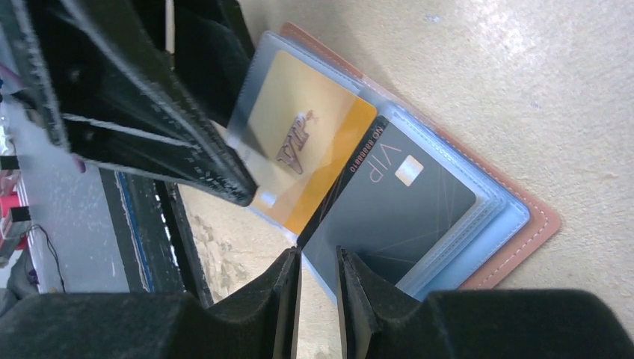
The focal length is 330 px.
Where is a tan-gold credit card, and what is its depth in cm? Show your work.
Position in the image: (311, 119)
Edges: (249, 116), (339, 173)
Apparent size = sqrt((339 - 249)**2 + (173 - 116)**2) = 107 px
Real size ~ 5.5 cm
Distance = focal length * real size / apparent size = 330 * 5.5 / 107 = 17.0 cm
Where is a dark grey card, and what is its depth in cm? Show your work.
Position in the image: (404, 200)
Edges: (344, 185), (419, 258)
Apparent size = sqrt((419 - 344)**2 + (258 - 185)**2) = 105 px
Real size ~ 4.7 cm
Distance = focal length * real size / apparent size = 330 * 4.7 / 105 = 14.8 cm
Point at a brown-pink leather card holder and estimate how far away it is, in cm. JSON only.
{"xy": [540, 228], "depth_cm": 12.0}
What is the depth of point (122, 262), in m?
0.360
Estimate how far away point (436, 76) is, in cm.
13.8
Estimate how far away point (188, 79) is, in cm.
17.0
